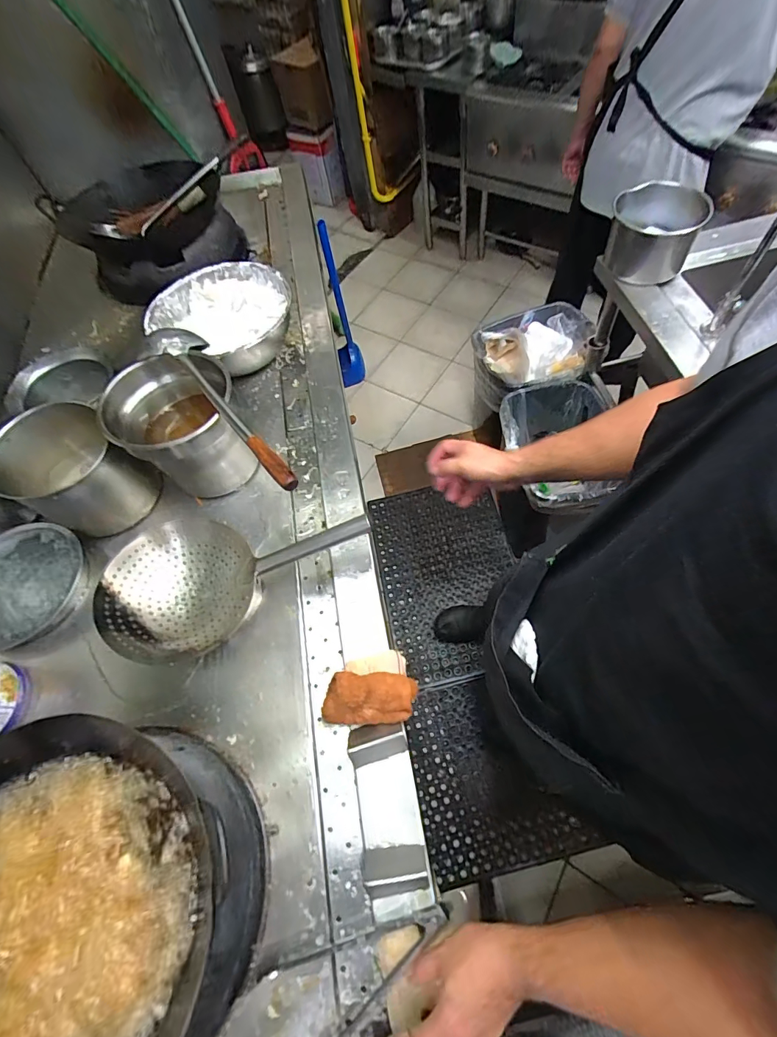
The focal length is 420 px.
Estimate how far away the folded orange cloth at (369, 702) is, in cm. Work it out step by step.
Opposite edges: (325, 697), (415, 701)
Actual span ~ 13.4 cm
Span in pixels = sqrt((415 - 325)**2 + (701 - 697)**2) = 90 px
Depth = focal length * actual span / span in pixels = 420 * 13.4 / 90 = 62.5 cm
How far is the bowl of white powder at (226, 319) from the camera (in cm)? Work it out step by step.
Opposite edges: (142, 320), (289, 319)
Actual span ~ 37.0 cm
Span in pixels = sqrt((289 - 142)**2 + (320 - 319)**2) = 147 px
Depth = focal length * actual span / span in pixels = 420 * 37.0 / 147 = 105.7 cm
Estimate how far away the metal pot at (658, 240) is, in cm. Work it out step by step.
Opposite edges: (613, 215), (713, 215)
Actual span ~ 22.5 cm
Span in pixels = 713 - 613 = 100 px
Depth = focal length * actual span / span in pixels = 420 * 22.5 / 100 = 94.5 cm
